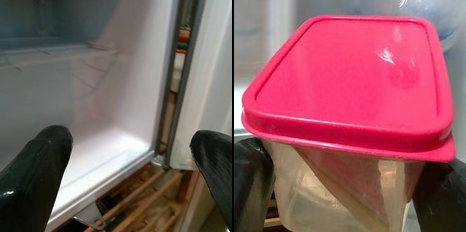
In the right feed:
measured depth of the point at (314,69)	101 millimeters
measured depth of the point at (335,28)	128 millimeters
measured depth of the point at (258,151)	83 millimeters
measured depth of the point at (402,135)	71 millimeters
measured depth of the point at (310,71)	99 millimeters
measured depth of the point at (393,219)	100 millimeters
